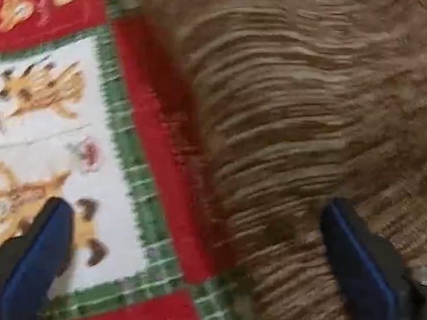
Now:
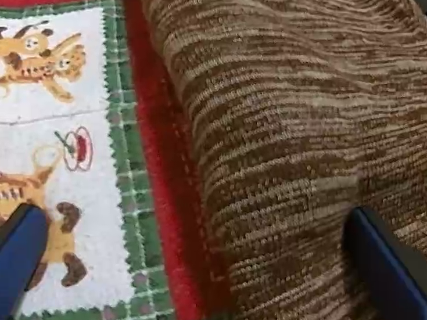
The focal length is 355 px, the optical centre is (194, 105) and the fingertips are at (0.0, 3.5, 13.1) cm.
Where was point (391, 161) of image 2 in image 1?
[372, 125]
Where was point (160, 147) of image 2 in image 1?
[156, 142]
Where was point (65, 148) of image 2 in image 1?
[77, 156]
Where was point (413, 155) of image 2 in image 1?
[394, 117]
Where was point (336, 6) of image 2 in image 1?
out of view
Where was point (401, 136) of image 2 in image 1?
[381, 101]
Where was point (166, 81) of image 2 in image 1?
[155, 88]
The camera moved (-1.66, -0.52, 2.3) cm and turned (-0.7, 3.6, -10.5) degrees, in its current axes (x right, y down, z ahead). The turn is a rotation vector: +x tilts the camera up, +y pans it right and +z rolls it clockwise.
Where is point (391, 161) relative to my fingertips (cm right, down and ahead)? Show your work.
Same point in image 1: (372, 125)
Lens distortion: too large to triangulate
Depth by eye ≈ 11.6 cm
Right of the camera ≈ 7.3 cm
Down from the camera ≈ 2.1 cm
From the fingertips = (right, down, depth) - fingertips = (7.3, 2.1, 11.6) - (0.0, 3.5, 13.1) = (7.3, -1.4, -1.5) cm
Would closing now pinch that exact spot? no
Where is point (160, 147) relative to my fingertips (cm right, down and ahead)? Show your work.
Same point in image 1: (156, 142)
Lens distortion: small
Without the rotation = (156, 142) rotated by (0.7, -3.6, 10.5) degrees = (128, 128)
Parallax in x = 128 - 160 = -32 px
Pixels from centre = 128 - 194 = -66 px
Depth = (focal length × move right - pixels from centre × move ahead) / parallax = (355 × (-1.66) - (-66) × 2.3) / (-32) = (-589.3 - (-151.8)) / (-32) = -437.5 / (-32) = 13.7 cm
Right of the camera = (x - centre x) × depth / focal length = (160 - 194) × 13.7 / 355 = -1.3 cm
Down from the camera = (y - centre y) × depth / focal length = (147 - 105) × 13.7 / 355 = 1.6 cm
From the fingertips = (right, down, depth) - fingertips = (-1.3, 1.6, 13.7) - (0.0, 3.5, 13.1) = (-1.3, -1.9, 0.6) cm
Would closing now pinch that exact spot? maybe
